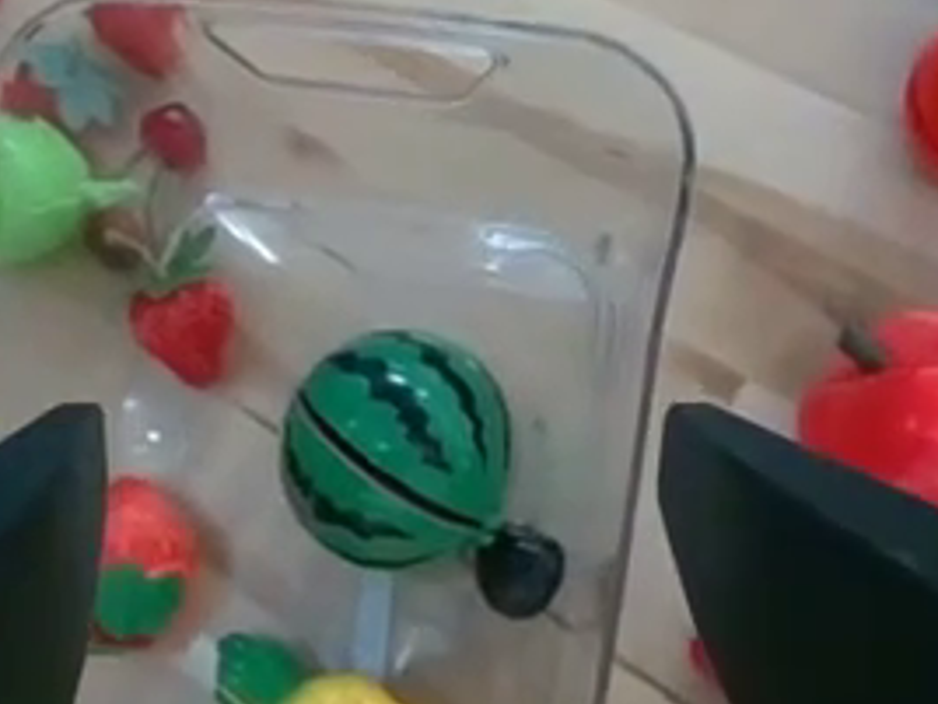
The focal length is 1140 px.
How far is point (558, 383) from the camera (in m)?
0.335
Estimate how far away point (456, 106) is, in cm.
37.1
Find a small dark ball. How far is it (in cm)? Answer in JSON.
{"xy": [516, 562], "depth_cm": 30.2}
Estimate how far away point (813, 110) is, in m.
0.344
